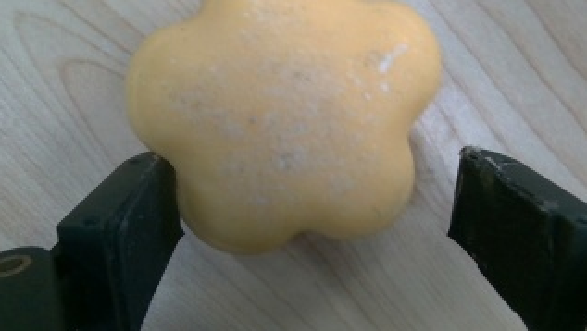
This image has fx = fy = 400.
- real distance the orange flower-shaped soap at pixel x=282, y=97 to the surface at x=223, y=45: 1.3 centimeters
- depth of the surface at x=4, y=167: 10.7 centimeters
- camera depth of the orange flower-shaped soap at pixel x=282, y=97: 7.0 centimeters
- the surface at x=267, y=294 → the surface at x=367, y=269 length: 3.0 centimeters
- the surface at x=560, y=313 depth: 6.6 centimeters
- the surface at x=4, y=167 → the surface at x=560, y=313 length: 13.0 centimeters
- sensor-to-surface at x=223, y=45 distance: 6.9 centimeters
